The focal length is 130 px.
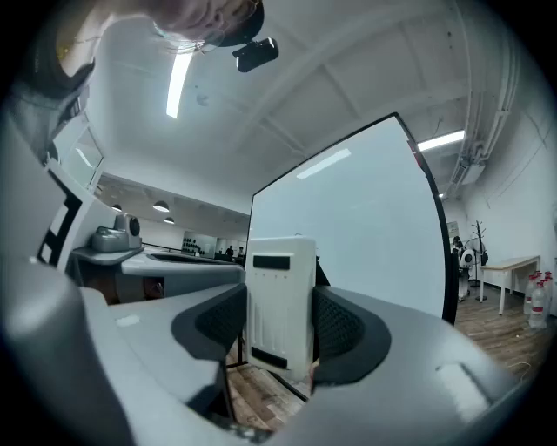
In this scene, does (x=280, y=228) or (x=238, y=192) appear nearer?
(x=280, y=228)

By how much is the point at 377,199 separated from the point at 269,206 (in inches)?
29.09

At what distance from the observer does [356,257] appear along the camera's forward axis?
1.552 ft

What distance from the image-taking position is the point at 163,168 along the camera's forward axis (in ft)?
7.436

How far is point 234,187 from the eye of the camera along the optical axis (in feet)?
11.456

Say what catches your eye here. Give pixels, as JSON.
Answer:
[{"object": "eraser", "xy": [280, 287]}]

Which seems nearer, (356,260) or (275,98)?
(356,260)

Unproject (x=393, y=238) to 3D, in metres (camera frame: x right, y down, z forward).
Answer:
(0.404, 0.062, 0.376)

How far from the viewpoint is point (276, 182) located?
3.348 ft

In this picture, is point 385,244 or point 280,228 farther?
point 280,228

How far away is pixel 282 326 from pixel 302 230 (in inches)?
25.72

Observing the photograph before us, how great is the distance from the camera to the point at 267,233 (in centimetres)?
96.5

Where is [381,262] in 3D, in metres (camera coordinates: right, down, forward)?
(0.370, 0.152, 0.393)

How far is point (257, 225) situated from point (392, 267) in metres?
0.958

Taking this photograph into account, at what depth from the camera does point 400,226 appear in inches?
14.29

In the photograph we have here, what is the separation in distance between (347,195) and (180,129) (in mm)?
2997

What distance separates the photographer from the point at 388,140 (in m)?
0.414

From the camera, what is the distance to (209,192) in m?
2.993
